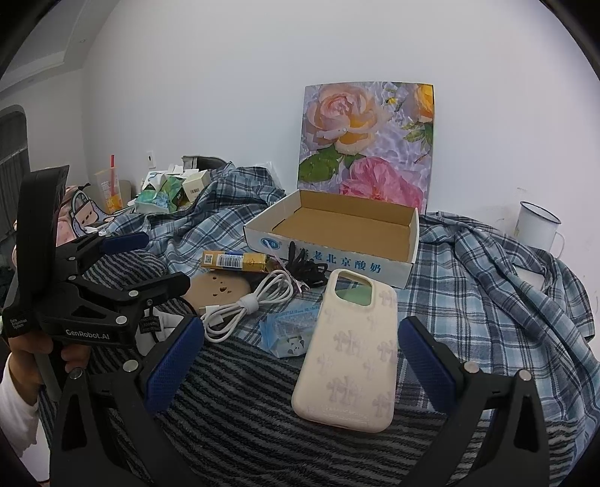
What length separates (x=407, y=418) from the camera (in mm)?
120

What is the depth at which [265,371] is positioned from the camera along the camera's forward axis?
0.161m

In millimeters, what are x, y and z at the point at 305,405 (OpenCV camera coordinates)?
(4, 97, 120)

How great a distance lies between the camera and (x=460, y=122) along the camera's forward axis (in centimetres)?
33.8

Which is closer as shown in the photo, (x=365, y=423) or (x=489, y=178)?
(x=365, y=423)

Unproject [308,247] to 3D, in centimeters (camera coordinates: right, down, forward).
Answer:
(1.1, -0.3, 29.2)

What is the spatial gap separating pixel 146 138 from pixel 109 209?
57.0 cm

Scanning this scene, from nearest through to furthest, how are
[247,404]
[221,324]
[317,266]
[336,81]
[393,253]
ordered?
[247,404], [221,324], [317,266], [393,253], [336,81]

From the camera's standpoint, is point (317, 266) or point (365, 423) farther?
point (317, 266)

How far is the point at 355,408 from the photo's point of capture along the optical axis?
4.74 inches

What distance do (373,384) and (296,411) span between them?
0.057 metres

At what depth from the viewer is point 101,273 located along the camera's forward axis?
9.33 inches

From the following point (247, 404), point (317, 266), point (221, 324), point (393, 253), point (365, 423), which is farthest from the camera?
point (393, 253)

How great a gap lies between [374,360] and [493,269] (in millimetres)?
246

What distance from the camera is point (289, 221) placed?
0.425 metres

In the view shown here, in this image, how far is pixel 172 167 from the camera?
58.4cm

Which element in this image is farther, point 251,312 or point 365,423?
point 251,312

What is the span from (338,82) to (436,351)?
0.541 metres

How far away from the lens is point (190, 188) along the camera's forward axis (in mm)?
525

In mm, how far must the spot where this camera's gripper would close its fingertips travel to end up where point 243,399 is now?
85

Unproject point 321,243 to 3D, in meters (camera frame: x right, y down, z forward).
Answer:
(0.035, -0.010, 0.356)

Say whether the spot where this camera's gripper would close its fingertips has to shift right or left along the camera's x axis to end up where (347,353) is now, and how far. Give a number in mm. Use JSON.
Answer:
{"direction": "right", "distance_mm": 35}

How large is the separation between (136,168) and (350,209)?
123.6cm

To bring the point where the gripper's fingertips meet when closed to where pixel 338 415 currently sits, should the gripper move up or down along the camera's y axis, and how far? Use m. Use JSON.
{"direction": "down", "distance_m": 0.068}

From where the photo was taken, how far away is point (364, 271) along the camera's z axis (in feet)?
0.893

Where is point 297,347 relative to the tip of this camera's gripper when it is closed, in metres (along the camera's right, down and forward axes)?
(-0.003, 0.046, 0.054)

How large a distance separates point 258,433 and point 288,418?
23mm
